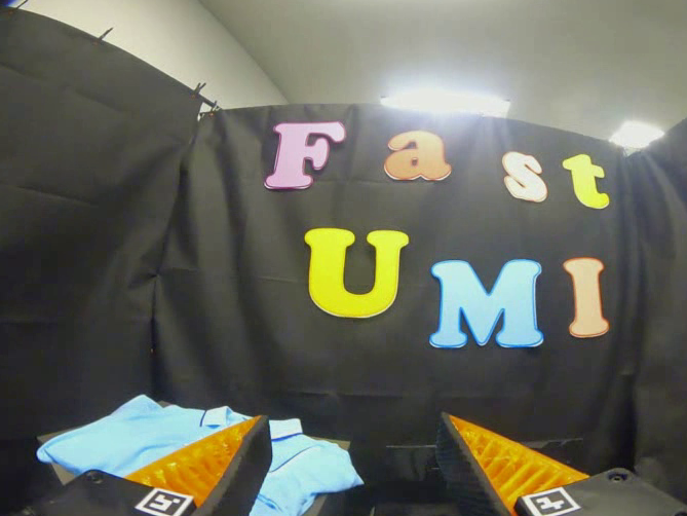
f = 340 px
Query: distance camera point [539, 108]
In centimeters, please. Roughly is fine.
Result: Around 234 centimeters
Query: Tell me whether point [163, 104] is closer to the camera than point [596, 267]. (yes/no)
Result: No
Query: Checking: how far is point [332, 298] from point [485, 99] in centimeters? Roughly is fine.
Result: Around 252 centimeters
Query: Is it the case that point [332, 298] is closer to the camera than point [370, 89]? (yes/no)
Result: Yes
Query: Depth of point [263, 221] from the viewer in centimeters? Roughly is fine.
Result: Around 109 centimeters
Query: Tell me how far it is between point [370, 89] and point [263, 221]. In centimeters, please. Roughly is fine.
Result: Around 230 centimeters
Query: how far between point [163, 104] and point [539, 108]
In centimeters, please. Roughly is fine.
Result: Around 286 centimeters
